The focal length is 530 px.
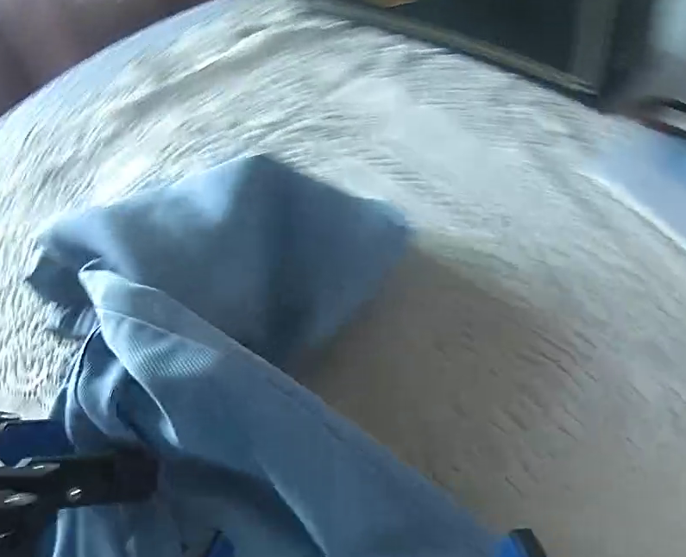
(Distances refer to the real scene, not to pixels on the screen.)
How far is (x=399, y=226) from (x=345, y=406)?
0.080 meters

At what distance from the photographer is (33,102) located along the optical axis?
0.448m

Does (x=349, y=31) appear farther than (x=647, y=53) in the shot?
Yes

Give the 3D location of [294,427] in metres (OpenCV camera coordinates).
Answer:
(-0.013, 0.040, 0.142)

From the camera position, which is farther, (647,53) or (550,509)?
(647,53)

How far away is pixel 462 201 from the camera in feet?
0.837

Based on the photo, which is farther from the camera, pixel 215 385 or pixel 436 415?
pixel 436 415

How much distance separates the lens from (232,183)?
8.22 inches

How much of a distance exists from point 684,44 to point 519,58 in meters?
0.285

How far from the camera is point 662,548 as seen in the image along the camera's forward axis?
0.475ft

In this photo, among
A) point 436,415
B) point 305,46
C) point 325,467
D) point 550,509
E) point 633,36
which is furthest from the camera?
point 305,46

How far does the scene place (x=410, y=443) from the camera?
186mm

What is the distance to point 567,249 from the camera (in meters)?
0.229

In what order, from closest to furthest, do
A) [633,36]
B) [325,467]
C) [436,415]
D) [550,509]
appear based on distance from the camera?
[325,467], [550,509], [436,415], [633,36]

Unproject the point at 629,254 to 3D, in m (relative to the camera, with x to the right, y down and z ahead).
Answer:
(0.131, -0.017, 0.222)

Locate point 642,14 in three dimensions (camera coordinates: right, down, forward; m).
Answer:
(0.192, -0.191, 0.287)

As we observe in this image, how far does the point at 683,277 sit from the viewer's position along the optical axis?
0.210 metres

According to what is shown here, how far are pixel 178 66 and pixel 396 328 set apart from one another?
31.4 centimetres

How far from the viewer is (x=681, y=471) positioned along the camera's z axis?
0.160m

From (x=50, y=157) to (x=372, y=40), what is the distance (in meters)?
0.255

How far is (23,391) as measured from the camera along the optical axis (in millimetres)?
234

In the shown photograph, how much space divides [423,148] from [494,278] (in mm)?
95

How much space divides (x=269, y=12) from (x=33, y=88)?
1.241 meters
